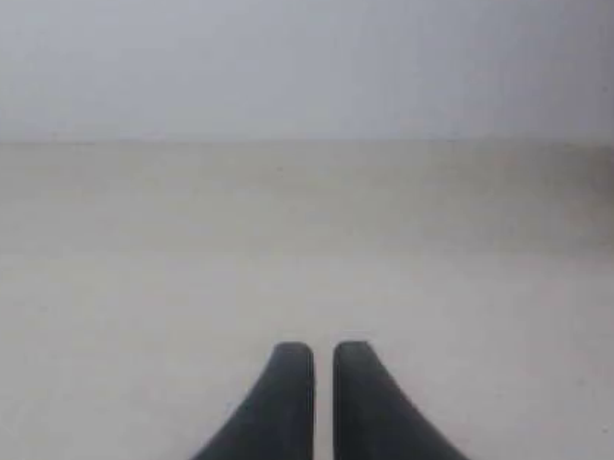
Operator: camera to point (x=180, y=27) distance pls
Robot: Close to 64.8 cm.
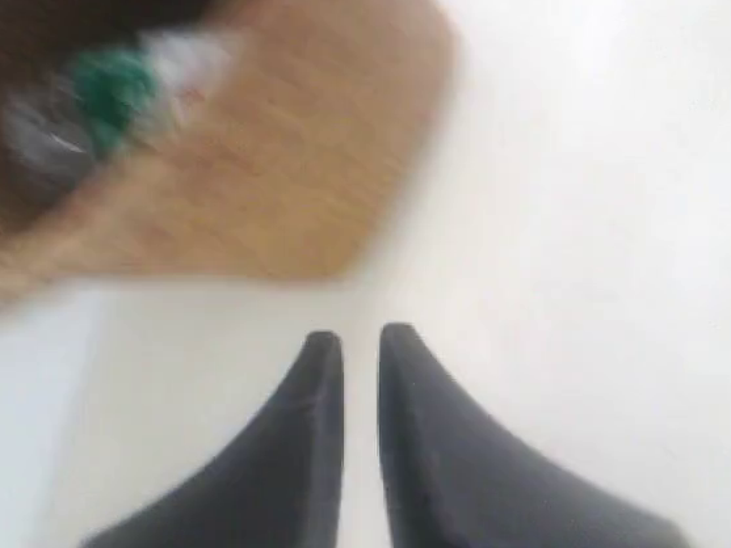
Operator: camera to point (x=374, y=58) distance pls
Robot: Close to 26.0 cm.
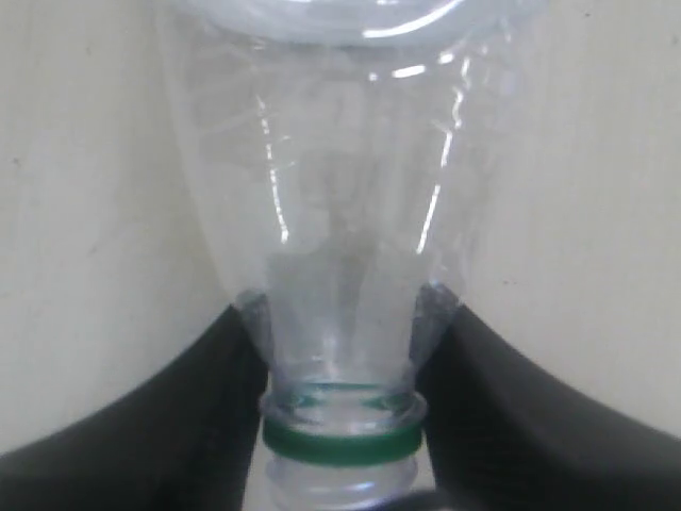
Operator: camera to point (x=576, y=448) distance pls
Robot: Close to 6.4 cm.
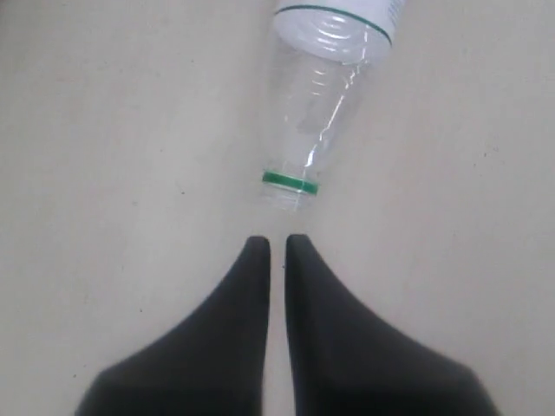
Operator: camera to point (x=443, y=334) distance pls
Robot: Close to 25.4 cm.
